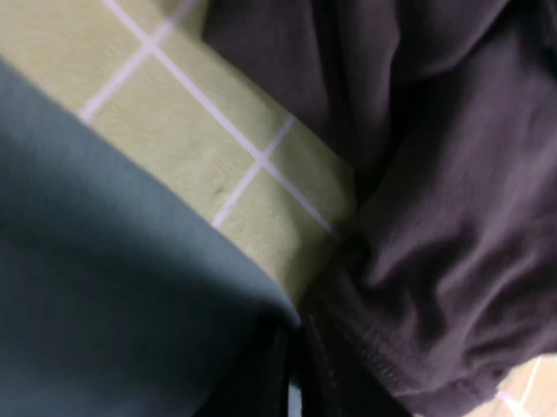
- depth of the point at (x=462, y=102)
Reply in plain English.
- It's roughly 13.5cm from the lens.
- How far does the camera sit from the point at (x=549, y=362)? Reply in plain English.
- 25.7cm.
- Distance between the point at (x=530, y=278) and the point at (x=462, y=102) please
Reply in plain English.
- I'd say 6.0cm.
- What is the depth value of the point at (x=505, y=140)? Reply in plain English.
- Estimated at 14.0cm.
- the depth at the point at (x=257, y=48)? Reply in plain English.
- The depth is 13.6cm.
